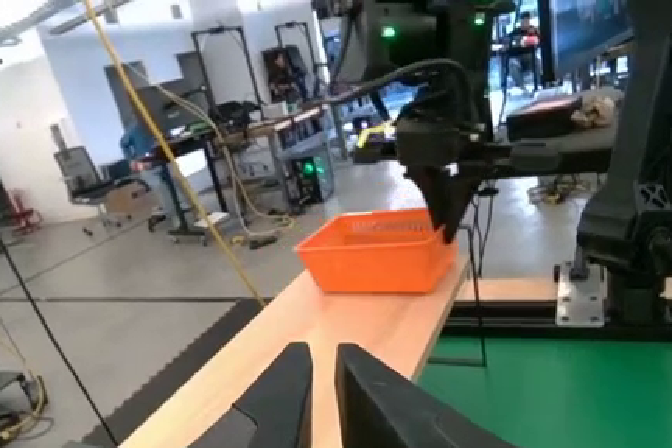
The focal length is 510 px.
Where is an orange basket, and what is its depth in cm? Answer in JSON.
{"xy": [374, 252], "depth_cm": 50.3}
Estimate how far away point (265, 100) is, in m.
4.891
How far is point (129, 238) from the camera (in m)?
5.464
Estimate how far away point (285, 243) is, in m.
4.004
